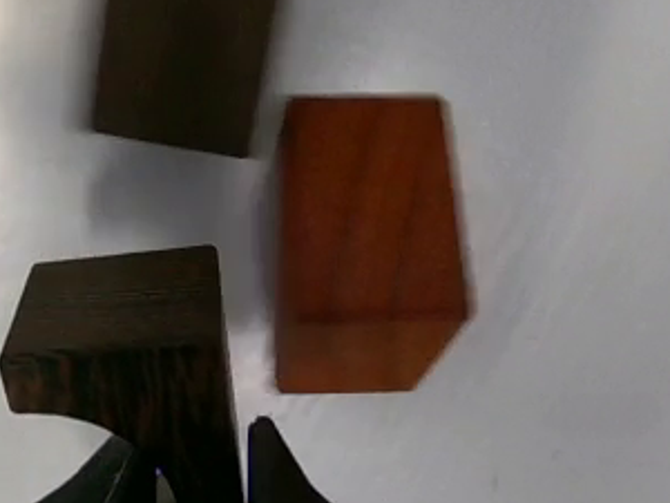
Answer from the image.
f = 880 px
Prompt: From the camera's view, can you rule out the reddish-brown wooden block seen at (376, 298) being to the right of the dark brown wooden cube seen at (186, 30)?
1) yes
2) no
Response: 2

Prompt: An instruction says 'move ___ from the reddish-brown wooden block seen at (376, 298) to reach the dark brown wooden cube seen at (186, 30)' in the camera's view. Which word would make it wrong, left or right?
1) right
2) left
Response: 1

